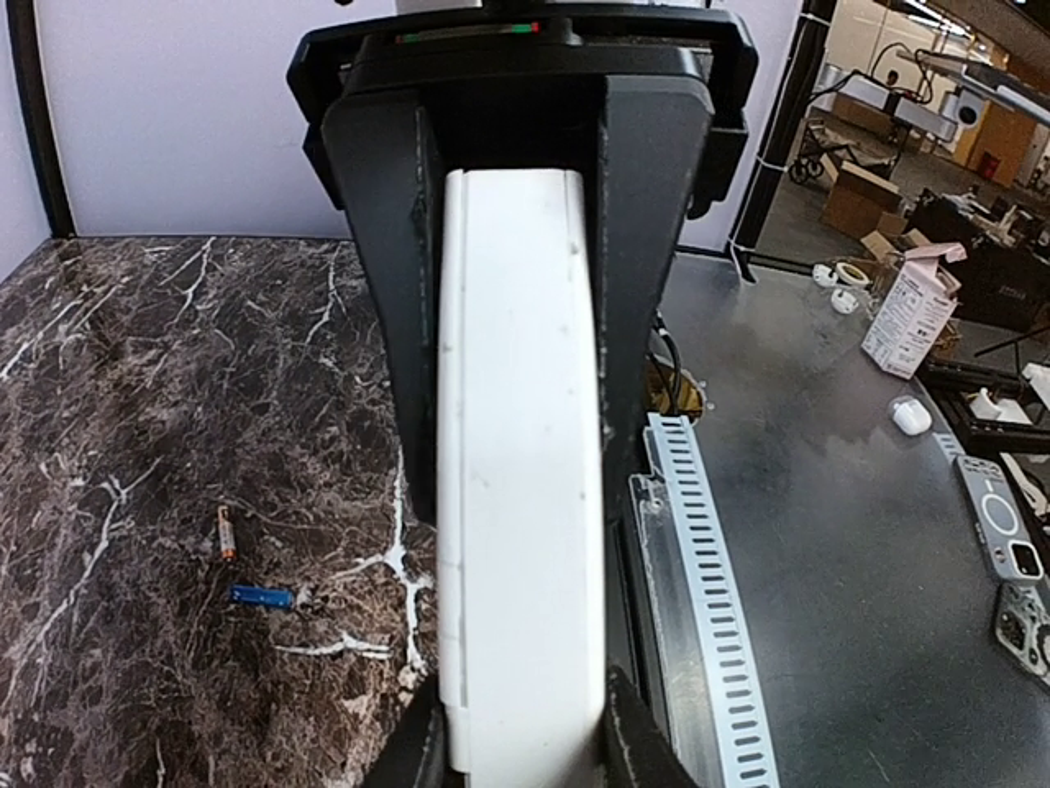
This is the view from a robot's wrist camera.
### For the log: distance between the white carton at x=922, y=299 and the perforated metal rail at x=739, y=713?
Around 50.3 centimetres.

